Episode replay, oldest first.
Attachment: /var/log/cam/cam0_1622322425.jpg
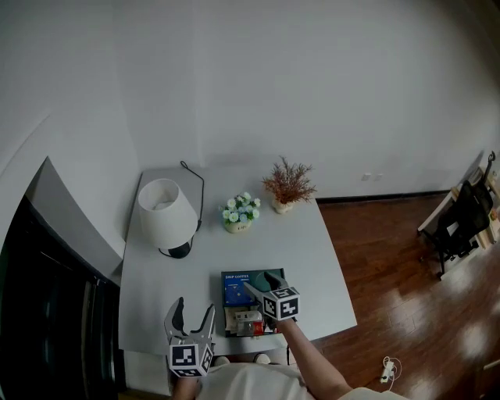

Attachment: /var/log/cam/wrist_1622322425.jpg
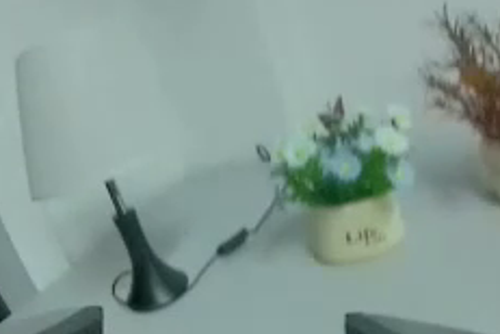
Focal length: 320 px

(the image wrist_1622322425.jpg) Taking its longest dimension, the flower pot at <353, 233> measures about 113 mm.
